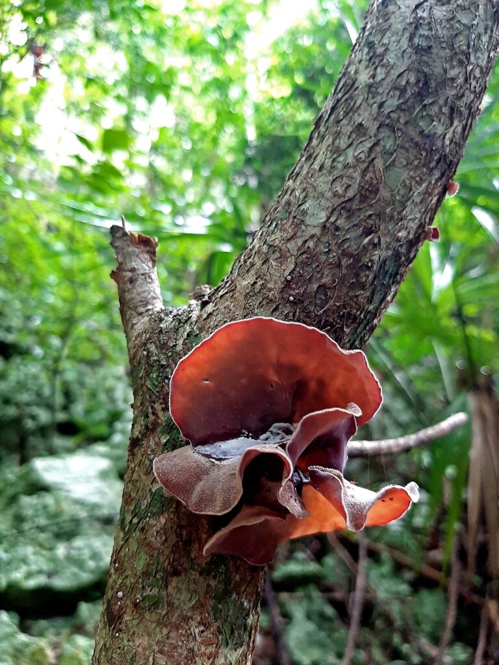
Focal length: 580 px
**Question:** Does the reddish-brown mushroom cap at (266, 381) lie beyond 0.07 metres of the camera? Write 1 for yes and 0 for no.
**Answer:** 1

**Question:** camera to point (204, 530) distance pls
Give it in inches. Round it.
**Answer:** 7 inches

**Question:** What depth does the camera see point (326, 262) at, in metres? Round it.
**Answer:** 0.19 metres

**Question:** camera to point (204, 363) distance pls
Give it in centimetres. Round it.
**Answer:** 17 centimetres

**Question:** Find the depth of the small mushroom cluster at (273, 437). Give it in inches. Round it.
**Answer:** 7 inches

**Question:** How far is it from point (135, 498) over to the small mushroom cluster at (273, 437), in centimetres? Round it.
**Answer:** 5 centimetres

